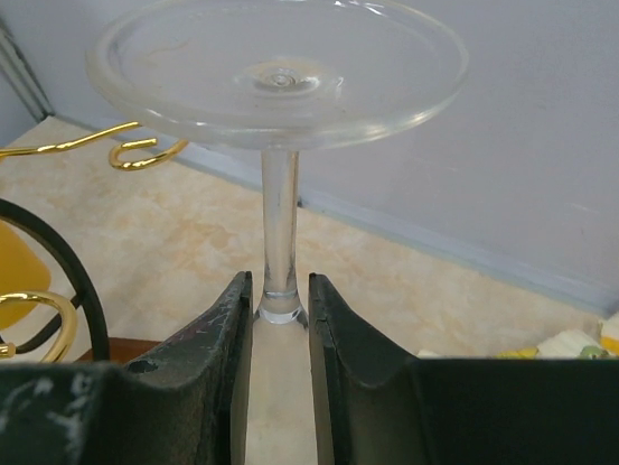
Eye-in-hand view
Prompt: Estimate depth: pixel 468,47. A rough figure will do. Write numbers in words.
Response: Three hundred seventeen millimetres

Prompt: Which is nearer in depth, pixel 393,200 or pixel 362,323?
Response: Pixel 362,323

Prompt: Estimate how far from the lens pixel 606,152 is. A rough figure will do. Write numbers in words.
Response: Three hundred seventeen millimetres

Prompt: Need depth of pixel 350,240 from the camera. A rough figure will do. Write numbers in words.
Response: Four hundred seventy-five millimetres

